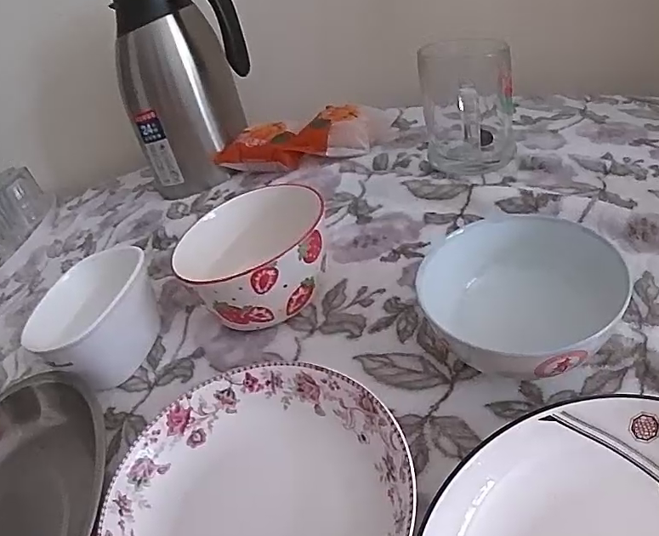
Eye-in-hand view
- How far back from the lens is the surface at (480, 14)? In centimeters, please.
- 57.7 cm
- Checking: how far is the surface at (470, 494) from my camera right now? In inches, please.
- 8.0 in
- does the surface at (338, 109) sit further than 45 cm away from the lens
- yes
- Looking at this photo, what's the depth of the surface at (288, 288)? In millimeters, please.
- 342 mm
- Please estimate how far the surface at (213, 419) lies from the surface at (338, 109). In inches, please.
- 14.9 in
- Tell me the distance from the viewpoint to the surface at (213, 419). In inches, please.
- 11.9 in
